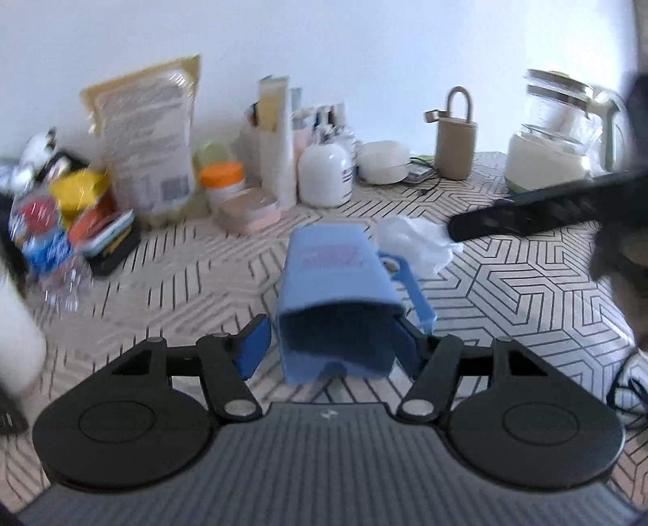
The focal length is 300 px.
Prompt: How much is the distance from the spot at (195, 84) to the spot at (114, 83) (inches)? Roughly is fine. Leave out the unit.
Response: 5

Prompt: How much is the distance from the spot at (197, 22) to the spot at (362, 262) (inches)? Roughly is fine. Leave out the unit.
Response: 19

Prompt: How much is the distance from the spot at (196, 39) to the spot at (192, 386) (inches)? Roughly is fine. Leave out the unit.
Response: 20

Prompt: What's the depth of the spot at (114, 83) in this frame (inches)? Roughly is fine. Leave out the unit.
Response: 11

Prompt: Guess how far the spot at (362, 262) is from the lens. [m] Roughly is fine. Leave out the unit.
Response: 0.19

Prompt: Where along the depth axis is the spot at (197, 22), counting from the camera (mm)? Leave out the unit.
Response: 361

